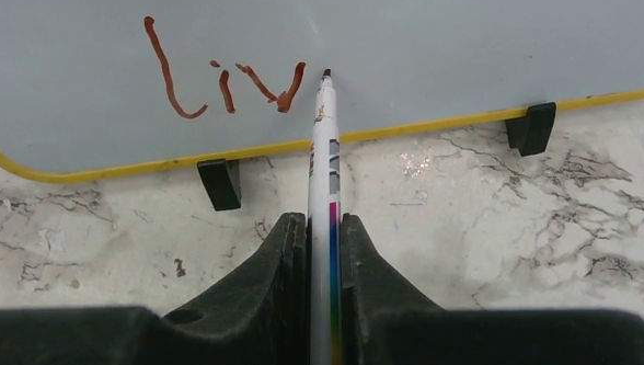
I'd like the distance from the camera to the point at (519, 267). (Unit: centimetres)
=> 25.1 centimetres.
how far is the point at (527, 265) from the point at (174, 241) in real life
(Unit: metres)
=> 0.187 metres.
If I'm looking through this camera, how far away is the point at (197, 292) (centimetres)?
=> 24.9 centimetres.
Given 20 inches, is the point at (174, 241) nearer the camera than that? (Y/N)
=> Y.
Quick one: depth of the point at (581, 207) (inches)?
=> 10.0 inches.
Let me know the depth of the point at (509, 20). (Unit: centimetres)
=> 18.6 centimetres.
